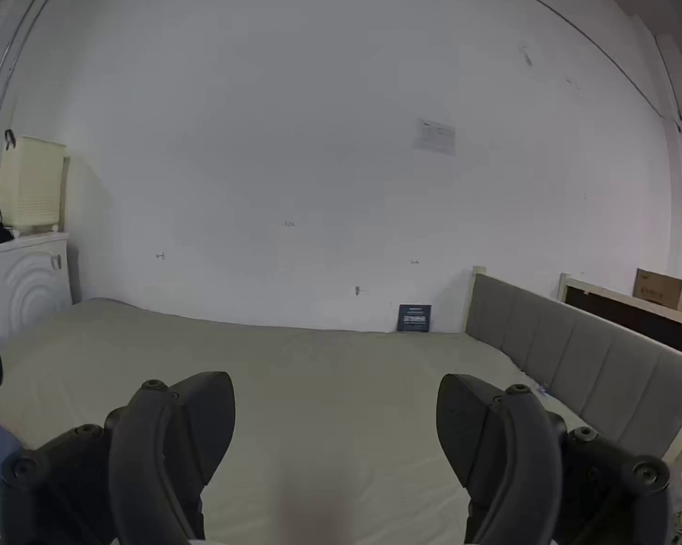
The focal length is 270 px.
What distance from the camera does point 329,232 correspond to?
3.909 feet

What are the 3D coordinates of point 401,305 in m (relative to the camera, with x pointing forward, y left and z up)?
(1.311, -0.304, -0.167)

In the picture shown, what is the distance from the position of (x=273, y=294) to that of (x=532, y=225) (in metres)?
1.534

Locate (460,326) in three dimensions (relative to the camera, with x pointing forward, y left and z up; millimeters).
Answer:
(1384, -663, -309)

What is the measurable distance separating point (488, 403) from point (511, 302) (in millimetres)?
1092

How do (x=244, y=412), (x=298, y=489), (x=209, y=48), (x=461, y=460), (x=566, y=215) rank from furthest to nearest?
(x=566, y=215) > (x=209, y=48) > (x=244, y=412) > (x=298, y=489) > (x=461, y=460)

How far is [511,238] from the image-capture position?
133.7 centimetres

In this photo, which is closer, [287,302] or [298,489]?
[298,489]

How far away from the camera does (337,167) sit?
1.138 metres

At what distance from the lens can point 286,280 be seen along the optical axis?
1.205 m

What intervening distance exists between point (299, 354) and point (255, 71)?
1270mm

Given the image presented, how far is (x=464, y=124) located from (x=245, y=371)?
1.500 meters

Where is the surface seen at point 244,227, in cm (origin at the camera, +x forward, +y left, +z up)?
(113.3, 43.0, 20.0)

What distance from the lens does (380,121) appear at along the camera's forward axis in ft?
3.672

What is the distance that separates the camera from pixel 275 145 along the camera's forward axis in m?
1.078

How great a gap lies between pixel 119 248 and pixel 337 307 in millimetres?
1166

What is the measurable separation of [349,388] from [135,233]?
120.2 centimetres

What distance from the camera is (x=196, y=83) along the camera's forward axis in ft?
3.109

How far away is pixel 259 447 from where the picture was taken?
19.38 inches

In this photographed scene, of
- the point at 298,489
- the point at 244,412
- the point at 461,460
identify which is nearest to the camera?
the point at 461,460

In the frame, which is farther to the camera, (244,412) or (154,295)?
(154,295)

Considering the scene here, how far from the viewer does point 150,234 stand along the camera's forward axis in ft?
3.514

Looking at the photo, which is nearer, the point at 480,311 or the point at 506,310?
the point at 506,310
